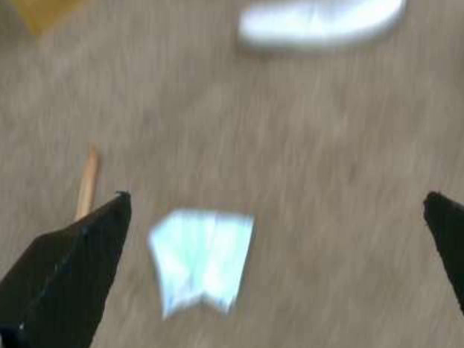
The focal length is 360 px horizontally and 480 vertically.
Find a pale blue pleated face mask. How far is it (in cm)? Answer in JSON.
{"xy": [199, 247], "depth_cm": 46.3}
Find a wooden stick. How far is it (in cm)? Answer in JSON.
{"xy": [87, 188], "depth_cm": 55.3}
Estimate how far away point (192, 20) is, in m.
0.70
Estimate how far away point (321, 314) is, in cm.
41.3
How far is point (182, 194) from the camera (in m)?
0.52
